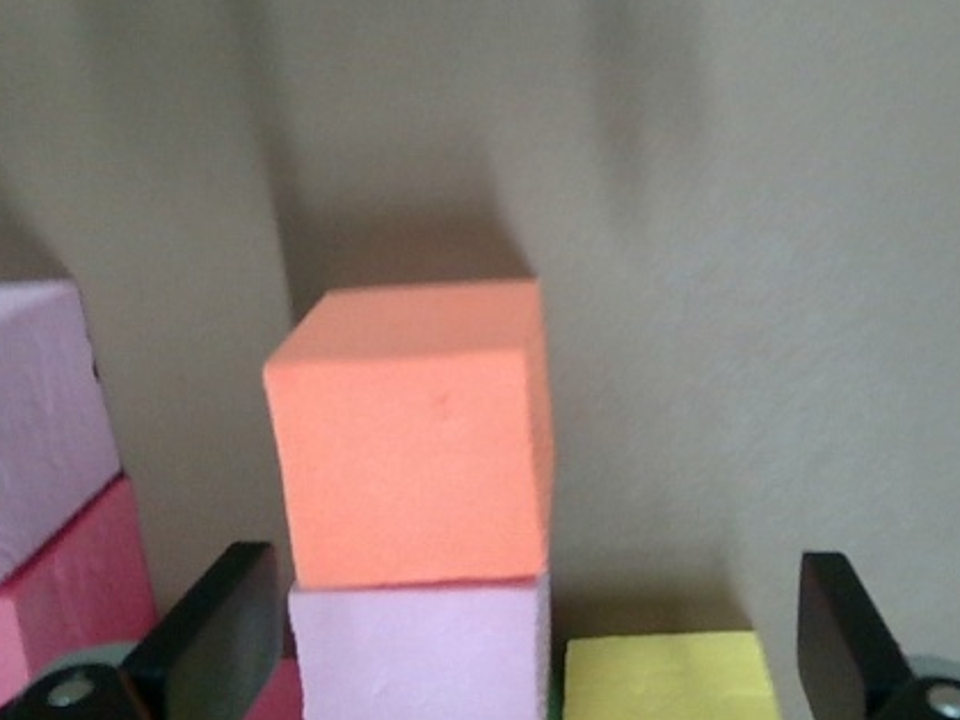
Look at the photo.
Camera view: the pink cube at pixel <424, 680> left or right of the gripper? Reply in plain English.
Hmm, left.

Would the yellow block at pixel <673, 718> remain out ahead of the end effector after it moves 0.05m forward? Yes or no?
yes

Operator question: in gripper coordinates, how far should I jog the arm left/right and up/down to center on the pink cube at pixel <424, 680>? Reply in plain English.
The alignment correction needed for the pink cube at pixel <424, 680> in gripper coordinates is 0.033m left and 0.048m down.

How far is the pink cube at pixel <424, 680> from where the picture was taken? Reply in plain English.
Somewhere near 0.222m.

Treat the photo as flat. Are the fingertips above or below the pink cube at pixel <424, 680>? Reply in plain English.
In the photo, the fingertips are above the pink cube at pixel <424, 680>.

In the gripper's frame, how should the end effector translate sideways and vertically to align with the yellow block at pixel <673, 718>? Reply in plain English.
In the tool frame, pointing the fingers straight at the yellow block at pixel <673, 718> calls for a shift of 0.032m right and 0.076m down.

